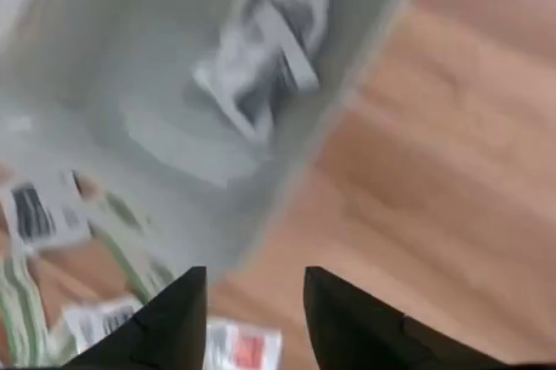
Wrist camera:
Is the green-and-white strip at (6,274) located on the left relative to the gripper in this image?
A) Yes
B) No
A) Yes
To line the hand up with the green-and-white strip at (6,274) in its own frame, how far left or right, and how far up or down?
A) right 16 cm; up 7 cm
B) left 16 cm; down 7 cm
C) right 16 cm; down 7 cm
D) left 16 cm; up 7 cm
B) left 16 cm; down 7 cm
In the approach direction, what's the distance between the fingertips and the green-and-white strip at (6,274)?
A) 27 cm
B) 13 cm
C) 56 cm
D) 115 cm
B) 13 cm
